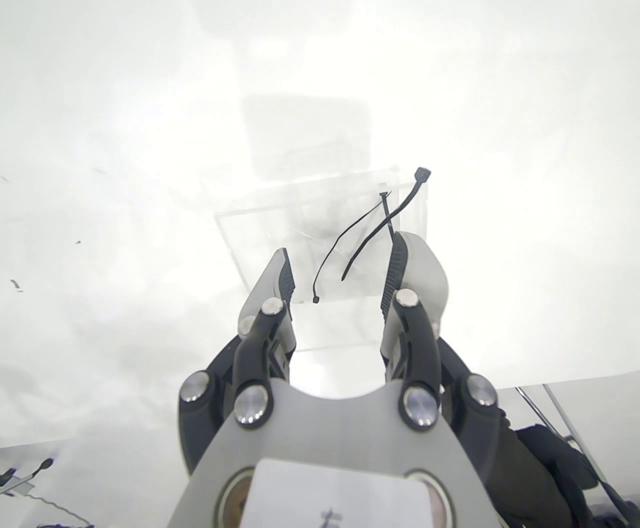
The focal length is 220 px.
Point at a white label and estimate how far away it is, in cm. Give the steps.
Location: (290, 494)
Edges: (249, 493), (428, 493)
Size in pixels = 428 - 249 = 179 px
Real size ≈ 3.5 cm
Depth = focal length * real size / size in pixels = 220 * 3.5 / 179 = 4.3 cm
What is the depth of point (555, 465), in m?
0.652
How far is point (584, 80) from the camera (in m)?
0.109
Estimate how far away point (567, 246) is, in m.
0.152
